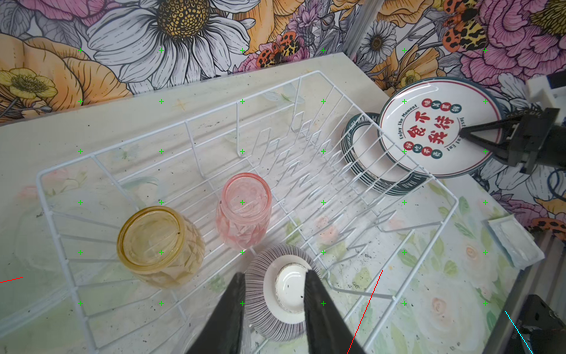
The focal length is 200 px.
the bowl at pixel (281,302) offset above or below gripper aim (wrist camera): 14 centimeters down.
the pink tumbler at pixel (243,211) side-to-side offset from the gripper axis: 4 centimeters left.
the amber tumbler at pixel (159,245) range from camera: 20 centimeters.
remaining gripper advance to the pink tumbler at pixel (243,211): 13 centimeters.
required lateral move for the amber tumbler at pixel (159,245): Left.
